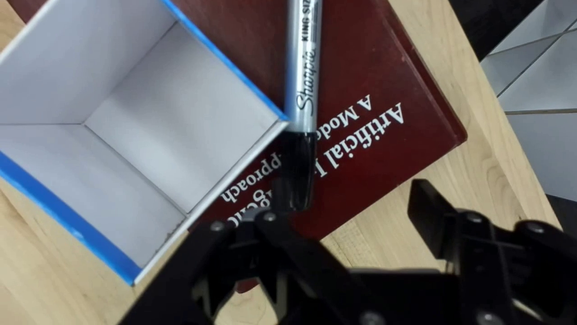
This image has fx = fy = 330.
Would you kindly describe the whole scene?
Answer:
A dark red book with white lettering lies on a light wooden surface, with a silver and black Sharpie marker above it. An open white box with blue edges is on the left, and black gripper parts are visible along the bottom.
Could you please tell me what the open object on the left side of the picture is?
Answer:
It is an open, empty box with a white inside and blue edges.
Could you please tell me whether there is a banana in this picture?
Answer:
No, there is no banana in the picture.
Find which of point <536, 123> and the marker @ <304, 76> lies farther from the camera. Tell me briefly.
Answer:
point <536, 123>
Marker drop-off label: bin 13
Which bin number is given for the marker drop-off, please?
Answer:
Bin 13.
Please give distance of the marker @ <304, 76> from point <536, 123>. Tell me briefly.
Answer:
About 0.705 m, straight-line.
